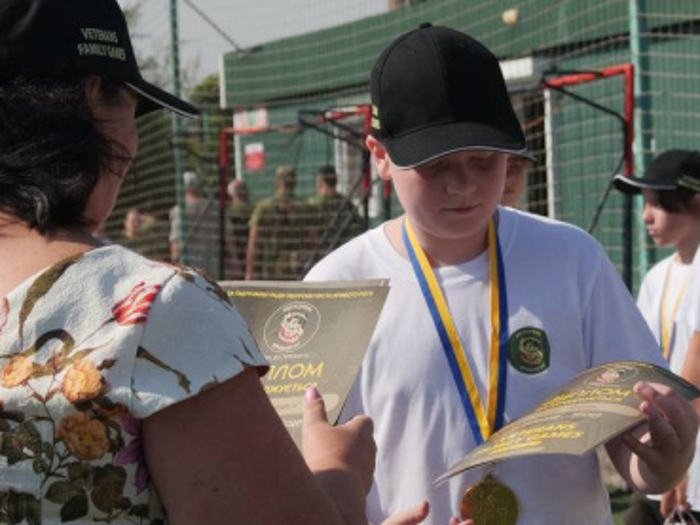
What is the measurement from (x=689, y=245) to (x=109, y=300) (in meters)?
4.67

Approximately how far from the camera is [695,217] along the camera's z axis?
621 centimetres

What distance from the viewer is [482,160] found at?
9.93 ft

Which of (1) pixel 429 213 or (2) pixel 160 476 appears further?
(1) pixel 429 213

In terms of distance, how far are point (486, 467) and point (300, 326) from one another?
0.59 meters

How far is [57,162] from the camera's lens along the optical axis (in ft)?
6.33

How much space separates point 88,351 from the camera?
1.79 metres

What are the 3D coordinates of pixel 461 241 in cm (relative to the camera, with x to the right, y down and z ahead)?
(22, -4, 309)

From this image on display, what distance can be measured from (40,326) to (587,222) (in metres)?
12.4

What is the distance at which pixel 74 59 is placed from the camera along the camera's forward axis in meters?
1.94

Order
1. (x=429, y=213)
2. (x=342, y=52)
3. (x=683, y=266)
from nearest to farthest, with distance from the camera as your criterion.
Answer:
(x=429, y=213)
(x=683, y=266)
(x=342, y=52)

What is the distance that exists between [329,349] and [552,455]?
662mm

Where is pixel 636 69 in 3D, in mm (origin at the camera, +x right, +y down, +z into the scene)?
(1673, -1129, 9337)

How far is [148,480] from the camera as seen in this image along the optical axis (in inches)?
71.8

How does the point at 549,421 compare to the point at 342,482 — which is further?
the point at 549,421

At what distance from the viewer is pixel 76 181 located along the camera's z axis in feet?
6.33

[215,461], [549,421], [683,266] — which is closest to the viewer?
[215,461]

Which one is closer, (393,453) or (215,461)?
(215,461)

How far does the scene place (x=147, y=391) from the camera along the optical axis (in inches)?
69.6

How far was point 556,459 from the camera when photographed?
9.83 feet

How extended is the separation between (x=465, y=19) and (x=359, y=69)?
6.92 ft

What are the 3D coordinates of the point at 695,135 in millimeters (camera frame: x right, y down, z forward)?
(2533, -932, 11702)

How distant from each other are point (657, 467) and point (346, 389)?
71cm
